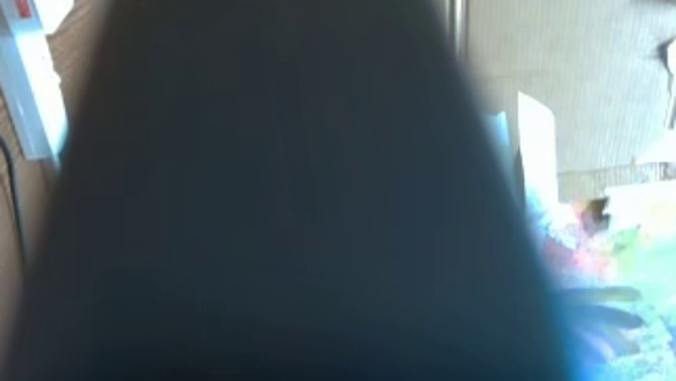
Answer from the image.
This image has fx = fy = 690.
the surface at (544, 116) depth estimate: 103 cm
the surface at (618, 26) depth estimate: 97 cm
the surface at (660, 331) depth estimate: 127 cm
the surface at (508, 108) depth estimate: 102 cm
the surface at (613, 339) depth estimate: 127 cm
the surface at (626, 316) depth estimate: 125 cm
